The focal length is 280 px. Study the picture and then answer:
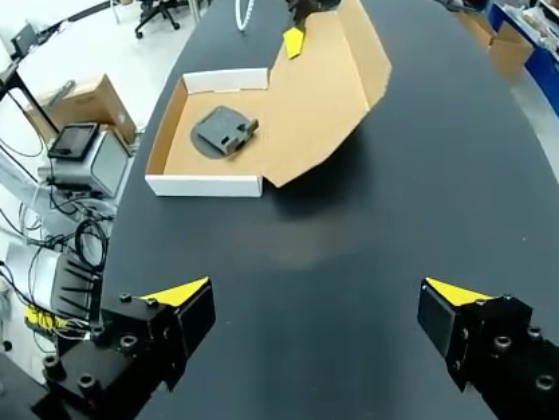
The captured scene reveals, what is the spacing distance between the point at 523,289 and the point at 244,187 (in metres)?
0.379

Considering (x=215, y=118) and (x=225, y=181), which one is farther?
(x=215, y=118)

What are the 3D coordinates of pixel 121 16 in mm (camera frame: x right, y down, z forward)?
(-1958, -2140, 2333)

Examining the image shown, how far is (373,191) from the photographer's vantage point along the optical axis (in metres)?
0.330

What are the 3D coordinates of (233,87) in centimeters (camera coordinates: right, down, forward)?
(-7.9, -19.5, 42.6)

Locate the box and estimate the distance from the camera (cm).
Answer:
(317, 93), 28.4 cm

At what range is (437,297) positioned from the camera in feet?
0.284

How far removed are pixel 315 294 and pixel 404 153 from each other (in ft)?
0.726

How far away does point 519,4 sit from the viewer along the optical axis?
3.837 ft

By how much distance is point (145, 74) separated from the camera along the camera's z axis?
5.574ft

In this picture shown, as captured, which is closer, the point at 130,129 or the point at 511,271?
the point at 511,271

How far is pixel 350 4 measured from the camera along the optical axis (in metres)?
0.250

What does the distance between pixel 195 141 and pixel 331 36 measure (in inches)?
9.11

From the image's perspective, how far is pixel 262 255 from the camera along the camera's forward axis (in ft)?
1.008

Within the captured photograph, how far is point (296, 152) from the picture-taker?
0.289 metres

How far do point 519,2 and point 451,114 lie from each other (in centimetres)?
229.3

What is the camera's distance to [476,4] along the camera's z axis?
172.1 centimetres

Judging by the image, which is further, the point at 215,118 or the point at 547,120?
the point at 547,120
